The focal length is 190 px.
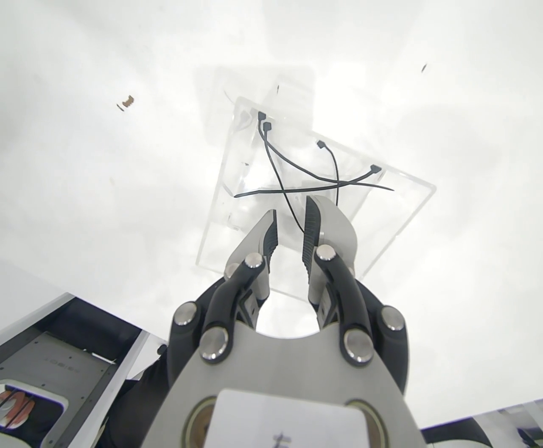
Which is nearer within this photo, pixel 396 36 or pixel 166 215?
pixel 396 36

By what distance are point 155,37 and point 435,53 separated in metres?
0.145

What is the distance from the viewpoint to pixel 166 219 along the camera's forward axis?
5.95 inches

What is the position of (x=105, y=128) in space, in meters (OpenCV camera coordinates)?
(-0.118, -0.052, 0.122)

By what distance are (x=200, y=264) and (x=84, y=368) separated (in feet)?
2.080

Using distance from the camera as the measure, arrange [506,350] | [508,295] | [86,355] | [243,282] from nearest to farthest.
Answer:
[243,282] < [508,295] < [506,350] < [86,355]

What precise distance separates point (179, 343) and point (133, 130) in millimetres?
129

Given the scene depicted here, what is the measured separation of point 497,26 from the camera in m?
0.089

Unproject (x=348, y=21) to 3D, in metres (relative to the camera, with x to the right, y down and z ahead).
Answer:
(0.029, -0.092, 0.092)

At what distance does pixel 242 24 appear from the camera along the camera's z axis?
95 mm

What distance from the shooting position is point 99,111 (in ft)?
0.387

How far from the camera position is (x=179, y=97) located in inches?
4.40

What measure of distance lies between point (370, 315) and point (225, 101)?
130 millimetres

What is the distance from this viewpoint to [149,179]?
0.136 m

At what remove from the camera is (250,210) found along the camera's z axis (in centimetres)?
14.2

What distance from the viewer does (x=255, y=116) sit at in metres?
0.114

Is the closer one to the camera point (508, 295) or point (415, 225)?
point (415, 225)

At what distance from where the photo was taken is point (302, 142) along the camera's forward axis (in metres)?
0.119

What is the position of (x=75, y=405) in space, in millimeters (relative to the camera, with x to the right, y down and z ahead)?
(-464, 428, 404)

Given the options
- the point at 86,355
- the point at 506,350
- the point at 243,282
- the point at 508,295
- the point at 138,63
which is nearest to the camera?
the point at 243,282

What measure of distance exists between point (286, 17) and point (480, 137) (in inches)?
4.97

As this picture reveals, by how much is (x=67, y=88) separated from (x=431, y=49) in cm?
20.6

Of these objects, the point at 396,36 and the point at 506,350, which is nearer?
the point at 396,36
